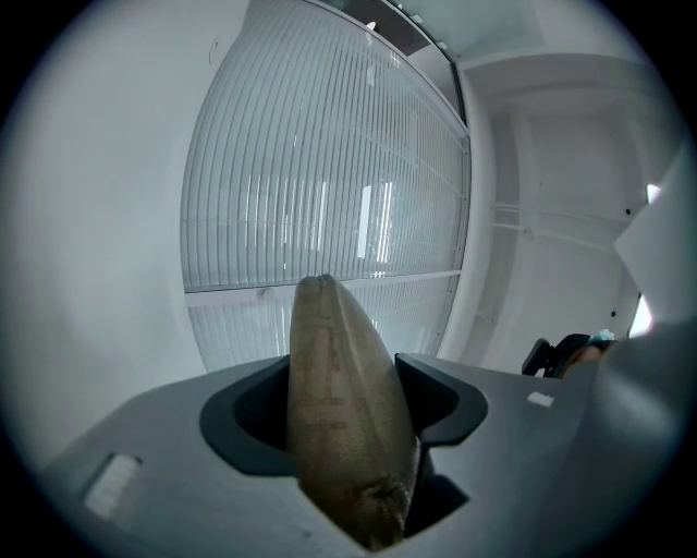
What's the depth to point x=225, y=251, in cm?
Looks like 31.8 cm.
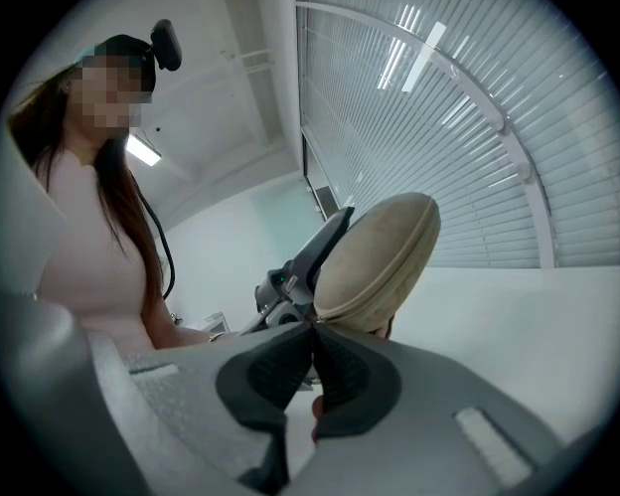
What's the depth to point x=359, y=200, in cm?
Looks like 88.1 cm.
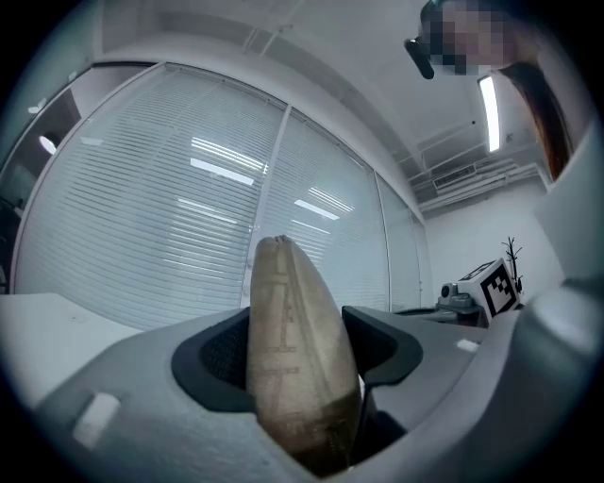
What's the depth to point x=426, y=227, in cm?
Looks like 274.1 cm.
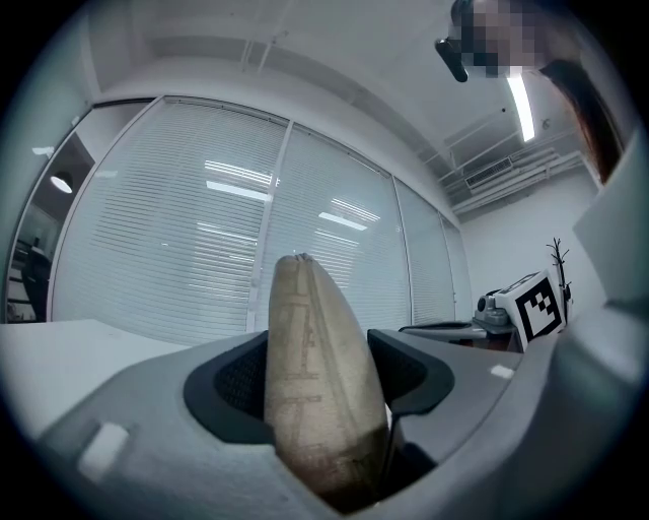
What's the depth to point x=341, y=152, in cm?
Looks like 118.5 cm.
